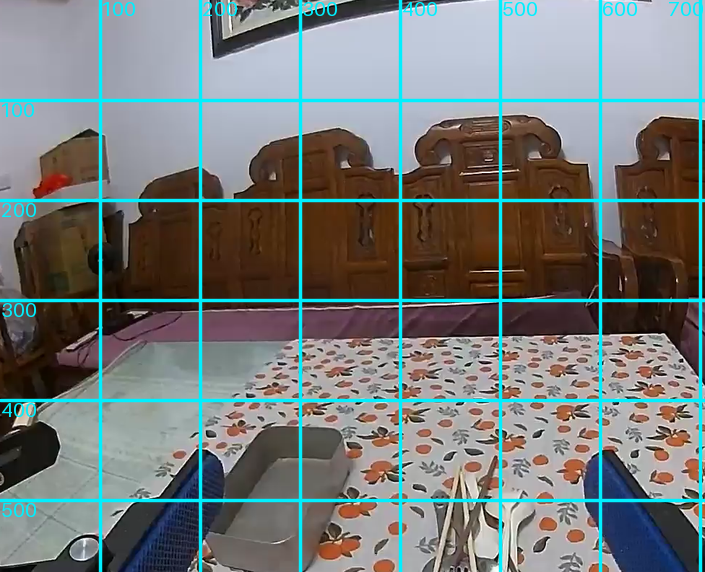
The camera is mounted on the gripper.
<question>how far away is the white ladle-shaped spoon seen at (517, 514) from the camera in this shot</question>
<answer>1.3 feet</answer>
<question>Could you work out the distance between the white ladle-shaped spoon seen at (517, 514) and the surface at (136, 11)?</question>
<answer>8.7 feet</answer>
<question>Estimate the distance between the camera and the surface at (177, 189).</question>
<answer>6.5 feet</answer>
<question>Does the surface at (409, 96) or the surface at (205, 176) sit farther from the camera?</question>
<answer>the surface at (205, 176)</answer>
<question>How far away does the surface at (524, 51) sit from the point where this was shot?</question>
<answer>4.5 feet</answer>
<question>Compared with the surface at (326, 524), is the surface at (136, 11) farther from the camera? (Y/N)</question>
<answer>Y</answer>
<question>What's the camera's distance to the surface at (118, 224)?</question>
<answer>7.2 feet</answer>
